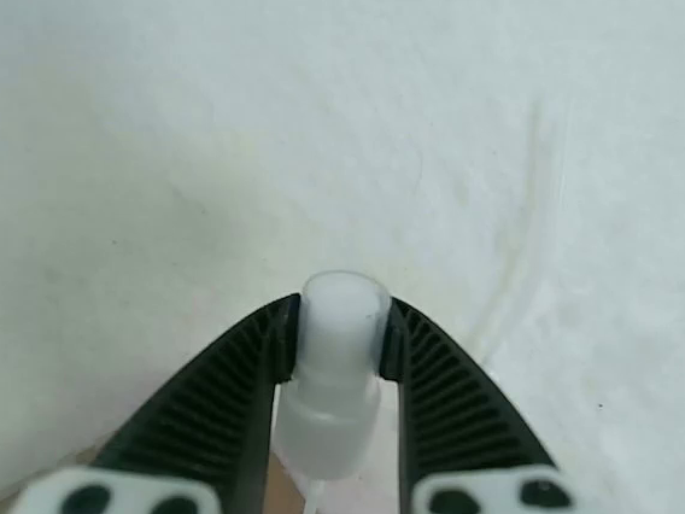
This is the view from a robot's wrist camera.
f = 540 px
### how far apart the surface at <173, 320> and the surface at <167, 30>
0.116 m

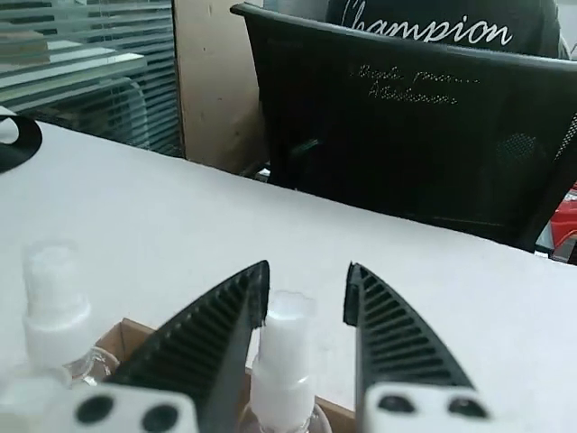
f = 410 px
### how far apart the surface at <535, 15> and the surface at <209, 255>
0.652 m

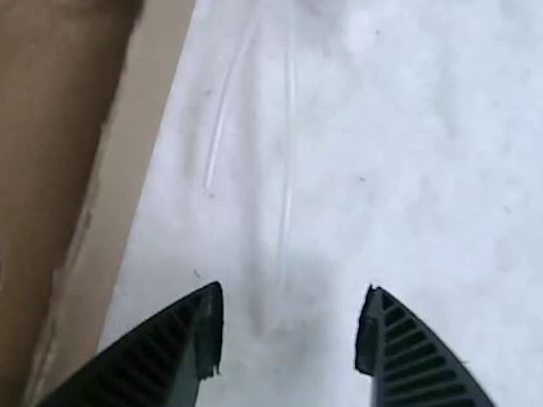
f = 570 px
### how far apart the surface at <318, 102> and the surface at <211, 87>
0.027 m

